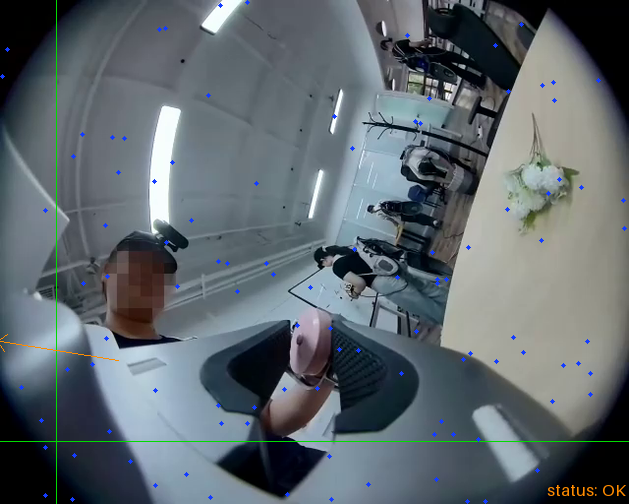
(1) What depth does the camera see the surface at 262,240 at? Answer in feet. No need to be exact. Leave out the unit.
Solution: 12
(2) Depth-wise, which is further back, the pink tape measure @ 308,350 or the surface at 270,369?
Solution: pink tape measure @ 308,350
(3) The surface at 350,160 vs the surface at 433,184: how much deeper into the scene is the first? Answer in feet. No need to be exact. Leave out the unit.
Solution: 5
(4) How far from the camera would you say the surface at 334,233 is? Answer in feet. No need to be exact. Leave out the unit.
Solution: 16
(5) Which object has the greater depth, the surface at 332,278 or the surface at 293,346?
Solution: surface at 332,278
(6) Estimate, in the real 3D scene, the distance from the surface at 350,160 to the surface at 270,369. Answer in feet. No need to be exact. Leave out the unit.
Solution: 16
